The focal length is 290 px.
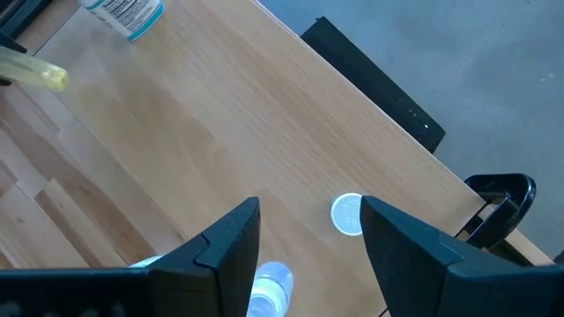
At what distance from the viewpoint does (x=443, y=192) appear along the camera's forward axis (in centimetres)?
23.1

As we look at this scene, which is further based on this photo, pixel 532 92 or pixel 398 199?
pixel 532 92

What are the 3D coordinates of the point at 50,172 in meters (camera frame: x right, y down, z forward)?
(-0.361, 0.019, 0.429)

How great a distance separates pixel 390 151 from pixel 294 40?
0.131 metres

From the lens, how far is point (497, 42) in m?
1.193

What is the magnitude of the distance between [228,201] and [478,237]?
0.192m

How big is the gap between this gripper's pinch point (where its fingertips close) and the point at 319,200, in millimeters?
134

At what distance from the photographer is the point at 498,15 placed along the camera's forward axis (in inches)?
47.40

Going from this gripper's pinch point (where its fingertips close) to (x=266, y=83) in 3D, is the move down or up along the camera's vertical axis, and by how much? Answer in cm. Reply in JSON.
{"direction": "up", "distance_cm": 8.7}

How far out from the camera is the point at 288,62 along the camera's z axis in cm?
25.6

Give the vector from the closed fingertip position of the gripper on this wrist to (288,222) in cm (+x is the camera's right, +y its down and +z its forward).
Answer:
(-1.0, 3.5, 13.3)

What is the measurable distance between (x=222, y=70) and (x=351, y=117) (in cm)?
12.5

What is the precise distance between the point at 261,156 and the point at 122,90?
150 millimetres

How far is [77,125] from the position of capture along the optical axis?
1.419ft

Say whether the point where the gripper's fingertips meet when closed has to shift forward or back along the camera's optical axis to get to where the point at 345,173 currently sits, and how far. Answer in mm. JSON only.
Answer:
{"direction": "forward", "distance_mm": 132}

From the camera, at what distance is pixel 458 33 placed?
47.73 inches

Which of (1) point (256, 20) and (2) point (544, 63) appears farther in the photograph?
(2) point (544, 63)

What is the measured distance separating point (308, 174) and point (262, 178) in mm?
41

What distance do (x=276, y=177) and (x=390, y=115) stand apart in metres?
0.581

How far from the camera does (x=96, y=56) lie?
0.904 feet

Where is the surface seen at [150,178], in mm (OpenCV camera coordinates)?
(-125, 17, 259)

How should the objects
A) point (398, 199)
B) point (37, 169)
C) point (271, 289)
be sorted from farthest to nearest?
point (37, 169), point (398, 199), point (271, 289)

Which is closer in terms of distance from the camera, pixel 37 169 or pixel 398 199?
pixel 398 199

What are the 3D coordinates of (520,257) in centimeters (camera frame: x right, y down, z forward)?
(27.9, 11.7, 33.8)

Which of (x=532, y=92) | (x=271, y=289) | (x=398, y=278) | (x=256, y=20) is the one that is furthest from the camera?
(x=532, y=92)

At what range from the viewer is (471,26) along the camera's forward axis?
1210 mm

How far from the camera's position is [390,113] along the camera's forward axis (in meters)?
0.742
